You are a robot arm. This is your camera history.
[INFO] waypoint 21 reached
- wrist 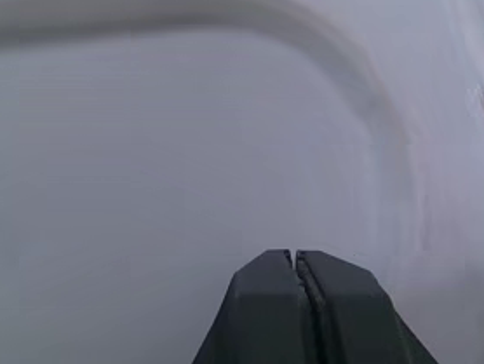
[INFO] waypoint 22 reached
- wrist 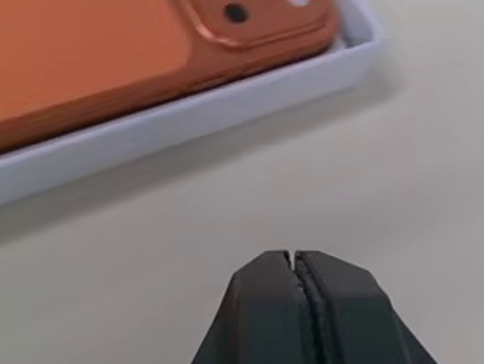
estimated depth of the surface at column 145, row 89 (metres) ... 0.179
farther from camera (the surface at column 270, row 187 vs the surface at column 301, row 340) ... surface at column 270, row 187
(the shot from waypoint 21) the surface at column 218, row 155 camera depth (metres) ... 0.106
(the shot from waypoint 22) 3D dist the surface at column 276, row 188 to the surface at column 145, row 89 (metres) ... 0.047
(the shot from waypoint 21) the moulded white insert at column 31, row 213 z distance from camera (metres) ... 0.092
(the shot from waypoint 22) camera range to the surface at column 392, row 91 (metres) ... 0.228
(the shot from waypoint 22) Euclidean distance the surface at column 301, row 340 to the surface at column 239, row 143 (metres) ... 0.135
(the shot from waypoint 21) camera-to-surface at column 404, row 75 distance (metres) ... 0.127
